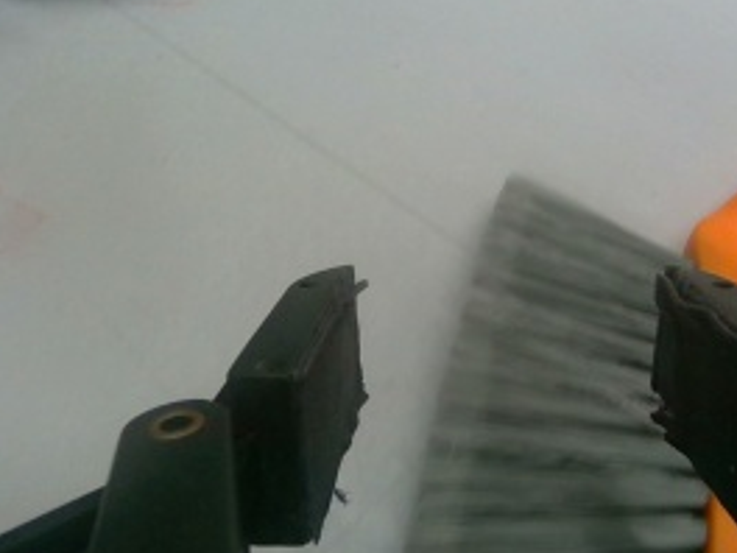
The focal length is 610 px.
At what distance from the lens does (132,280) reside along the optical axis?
20.0cm

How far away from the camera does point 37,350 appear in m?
0.188

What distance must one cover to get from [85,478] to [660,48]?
259 millimetres

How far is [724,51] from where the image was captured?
23.9cm

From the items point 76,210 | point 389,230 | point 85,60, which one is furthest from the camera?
point 85,60

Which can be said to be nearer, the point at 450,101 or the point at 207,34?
the point at 450,101

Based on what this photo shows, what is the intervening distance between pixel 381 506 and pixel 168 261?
106 mm

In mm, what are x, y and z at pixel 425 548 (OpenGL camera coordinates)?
(14, -63, -140)

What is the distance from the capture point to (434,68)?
0.252 metres

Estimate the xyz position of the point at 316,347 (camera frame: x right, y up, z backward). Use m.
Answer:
(-0.006, -0.009, -0.078)

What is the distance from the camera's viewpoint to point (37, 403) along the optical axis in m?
0.178

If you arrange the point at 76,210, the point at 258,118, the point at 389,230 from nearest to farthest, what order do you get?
1. the point at 389,230
2. the point at 76,210
3. the point at 258,118

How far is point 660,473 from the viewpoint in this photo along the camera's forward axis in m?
0.142

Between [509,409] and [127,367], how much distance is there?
0.107 m

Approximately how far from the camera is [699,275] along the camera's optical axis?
8.8 centimetres

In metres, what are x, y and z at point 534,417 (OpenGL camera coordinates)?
(0.044, -0.037, -0.156)

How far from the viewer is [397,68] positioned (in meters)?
0.254

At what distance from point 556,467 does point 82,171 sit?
19.4 centimetres

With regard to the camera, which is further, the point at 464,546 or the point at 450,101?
the point at 450,101

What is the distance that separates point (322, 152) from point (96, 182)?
0.080m

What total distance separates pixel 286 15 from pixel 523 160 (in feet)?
0.473

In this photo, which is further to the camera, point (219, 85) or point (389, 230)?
point (219, 85)

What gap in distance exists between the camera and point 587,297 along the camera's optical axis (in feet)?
0.574
